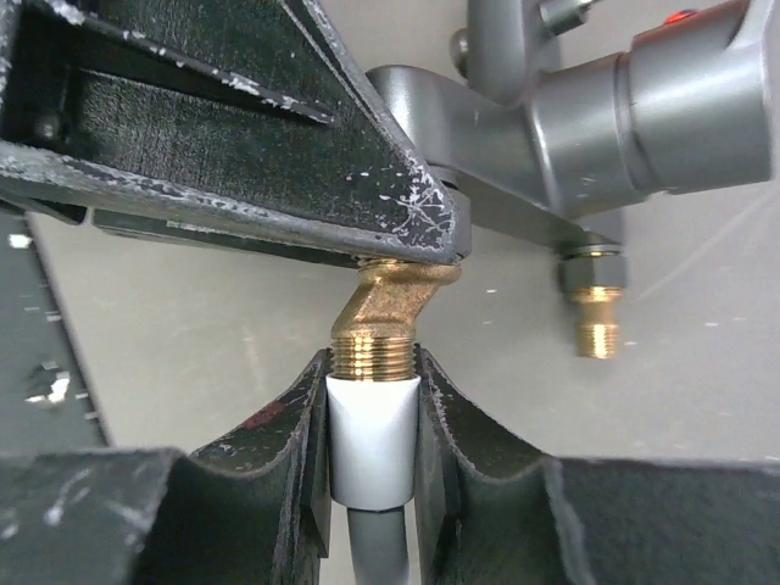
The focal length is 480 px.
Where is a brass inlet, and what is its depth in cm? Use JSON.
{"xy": [597, 329], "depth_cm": 22.2}
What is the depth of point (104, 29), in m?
0.07
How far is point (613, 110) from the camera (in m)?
0.14
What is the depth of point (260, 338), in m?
0.22
